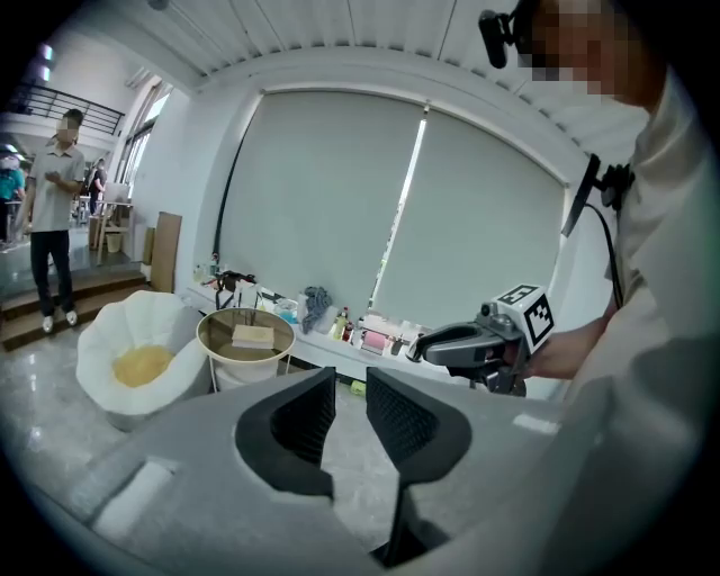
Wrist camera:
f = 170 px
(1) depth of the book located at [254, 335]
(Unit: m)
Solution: 0.857
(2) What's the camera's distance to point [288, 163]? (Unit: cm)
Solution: 131.1
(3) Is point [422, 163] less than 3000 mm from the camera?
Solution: yes
